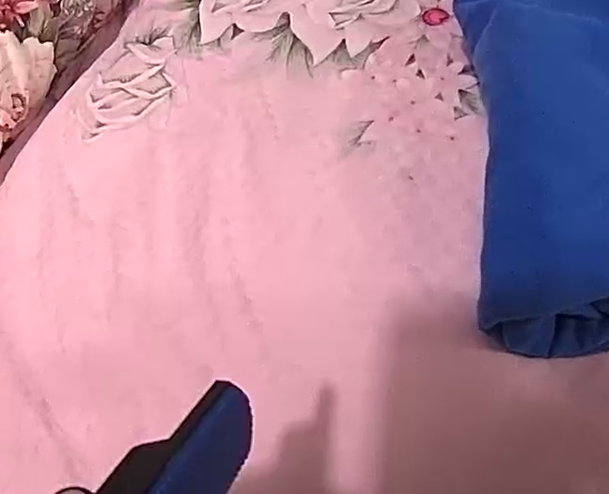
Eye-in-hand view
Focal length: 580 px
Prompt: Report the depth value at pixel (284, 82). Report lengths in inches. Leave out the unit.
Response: 10.8

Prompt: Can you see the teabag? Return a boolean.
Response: False

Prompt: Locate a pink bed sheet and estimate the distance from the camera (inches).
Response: (294, 208), 8.9 inches

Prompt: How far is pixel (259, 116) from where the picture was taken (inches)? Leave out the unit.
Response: 10.3

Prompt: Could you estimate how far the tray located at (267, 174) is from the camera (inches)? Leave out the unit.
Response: Not visible.

